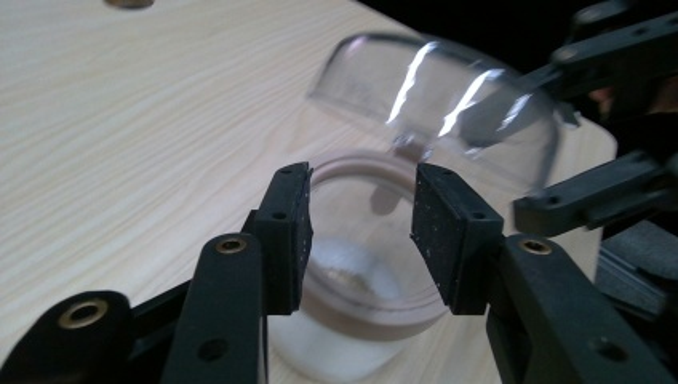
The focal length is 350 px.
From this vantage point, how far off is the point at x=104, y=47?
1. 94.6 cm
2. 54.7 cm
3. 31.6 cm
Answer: 3. 31.6 cm
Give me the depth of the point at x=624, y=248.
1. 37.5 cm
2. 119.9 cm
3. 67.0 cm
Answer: 2. 119.9 cm
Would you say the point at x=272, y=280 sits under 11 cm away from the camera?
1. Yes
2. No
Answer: 1. Yes
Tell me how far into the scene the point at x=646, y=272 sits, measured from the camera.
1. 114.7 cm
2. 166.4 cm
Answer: 1. 114.7 cm
